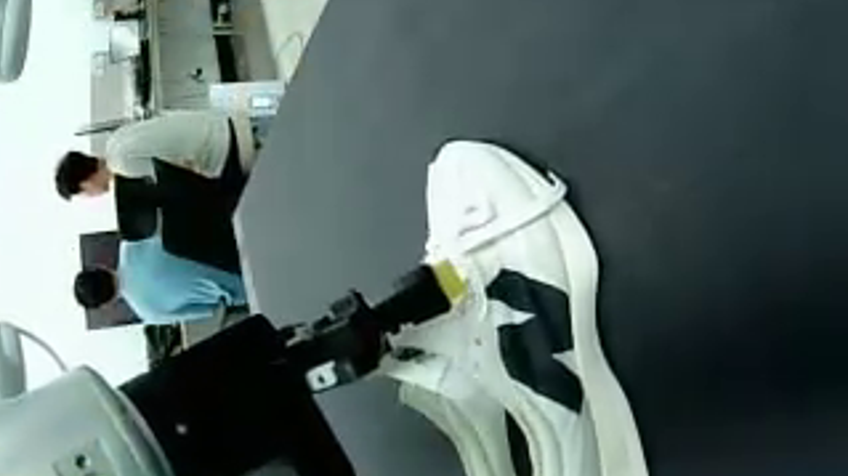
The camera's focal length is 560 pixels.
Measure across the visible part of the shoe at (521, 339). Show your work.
True size ≈ 13.6 cm
Edges: (387, 372), (594, 322)
Size in the image = √((594 - 387)² + (372 - 322)²) = 213 px
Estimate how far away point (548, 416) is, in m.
0.315
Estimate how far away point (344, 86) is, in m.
0.645
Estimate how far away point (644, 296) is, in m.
0.318
